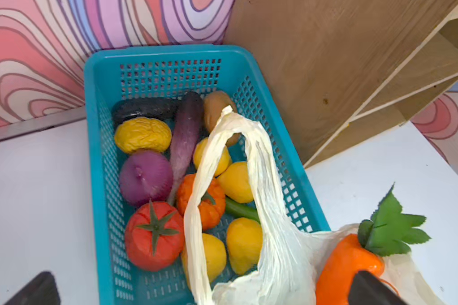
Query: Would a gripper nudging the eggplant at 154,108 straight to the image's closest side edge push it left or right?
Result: left
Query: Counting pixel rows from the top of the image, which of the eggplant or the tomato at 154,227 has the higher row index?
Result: the tomato
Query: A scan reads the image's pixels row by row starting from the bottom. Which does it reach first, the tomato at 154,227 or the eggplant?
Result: the tomato
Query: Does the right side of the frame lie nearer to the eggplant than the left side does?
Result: no
